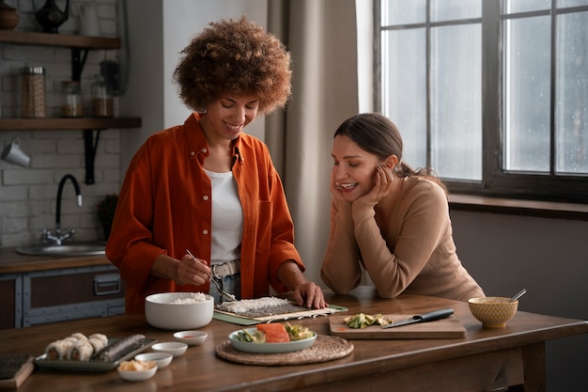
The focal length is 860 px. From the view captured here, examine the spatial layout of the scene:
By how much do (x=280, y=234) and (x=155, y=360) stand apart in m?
1.13

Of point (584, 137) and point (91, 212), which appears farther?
point (91, 212)

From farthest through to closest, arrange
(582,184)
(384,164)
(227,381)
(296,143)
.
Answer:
1. (296,143)
2. (582,184)
3. (384,164)
4. (227,381)

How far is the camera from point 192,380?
1696mm

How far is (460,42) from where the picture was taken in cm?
388

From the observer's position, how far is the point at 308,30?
407 cm

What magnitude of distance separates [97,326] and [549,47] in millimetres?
2239

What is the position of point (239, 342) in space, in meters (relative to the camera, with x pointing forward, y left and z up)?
(1.88, 0.12, -0.32)

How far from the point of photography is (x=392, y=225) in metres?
2.70

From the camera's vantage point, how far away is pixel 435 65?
3.99 metres

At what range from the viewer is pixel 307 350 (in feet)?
6.23

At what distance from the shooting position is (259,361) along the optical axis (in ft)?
5.92

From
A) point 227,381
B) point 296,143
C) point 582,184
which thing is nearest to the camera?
point 227,381

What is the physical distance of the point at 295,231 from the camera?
13.6ft

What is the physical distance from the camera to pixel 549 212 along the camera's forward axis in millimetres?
3213

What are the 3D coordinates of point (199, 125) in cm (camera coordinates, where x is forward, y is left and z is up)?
(275, 30, 23)

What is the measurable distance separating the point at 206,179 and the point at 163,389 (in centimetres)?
112

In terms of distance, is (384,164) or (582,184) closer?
(384,164)

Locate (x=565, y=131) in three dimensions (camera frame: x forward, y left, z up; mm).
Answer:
(3475, -1102, 263)

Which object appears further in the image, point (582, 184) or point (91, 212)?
point (91, 212)

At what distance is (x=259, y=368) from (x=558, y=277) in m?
1.80

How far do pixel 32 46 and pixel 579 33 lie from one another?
8.37 feet

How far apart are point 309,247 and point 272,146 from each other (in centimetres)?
53
